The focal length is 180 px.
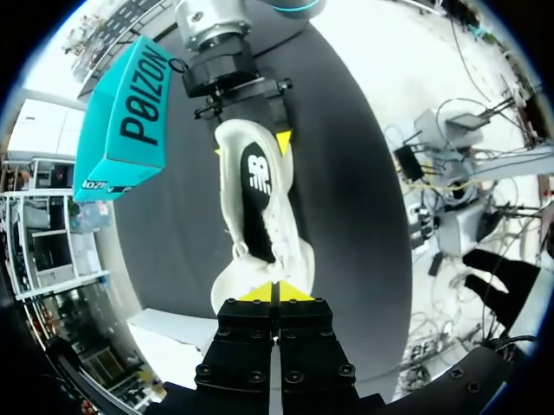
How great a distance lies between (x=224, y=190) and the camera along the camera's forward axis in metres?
0.219

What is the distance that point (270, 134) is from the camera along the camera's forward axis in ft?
0.714

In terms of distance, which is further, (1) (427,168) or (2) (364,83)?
(2) (364,83)

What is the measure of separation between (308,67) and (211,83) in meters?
0.226

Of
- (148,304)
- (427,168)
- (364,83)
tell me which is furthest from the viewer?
(364,83)

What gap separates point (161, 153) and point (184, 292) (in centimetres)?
31.1

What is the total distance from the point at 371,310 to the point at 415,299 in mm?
1081

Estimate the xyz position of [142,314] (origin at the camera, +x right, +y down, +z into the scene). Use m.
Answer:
(-0.371, 0.278, 0.338)

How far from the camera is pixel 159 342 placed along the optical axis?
255 mm

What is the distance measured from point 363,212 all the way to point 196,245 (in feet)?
0.993

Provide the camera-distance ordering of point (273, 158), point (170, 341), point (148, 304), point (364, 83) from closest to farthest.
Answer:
point (273, 158), point (170, 341), point (148, 304), point (364, 83)

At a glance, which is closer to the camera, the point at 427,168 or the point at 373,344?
the point at 373,344

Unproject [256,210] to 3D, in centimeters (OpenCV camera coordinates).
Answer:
(-3.1, -0.3, 26.6)

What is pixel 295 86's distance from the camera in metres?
0.272

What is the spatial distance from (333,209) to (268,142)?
140mm

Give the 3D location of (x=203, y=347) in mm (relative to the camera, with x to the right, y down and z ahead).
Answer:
(-128, 233, 233)

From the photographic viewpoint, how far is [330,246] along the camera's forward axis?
273 mm

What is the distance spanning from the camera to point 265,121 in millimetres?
286

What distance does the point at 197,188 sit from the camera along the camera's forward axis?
12.55 inches

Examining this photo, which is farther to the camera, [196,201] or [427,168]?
[427,168]

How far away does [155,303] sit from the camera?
37.1cm

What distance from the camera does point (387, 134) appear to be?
843 millimetres

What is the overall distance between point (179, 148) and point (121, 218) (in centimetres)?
29.9
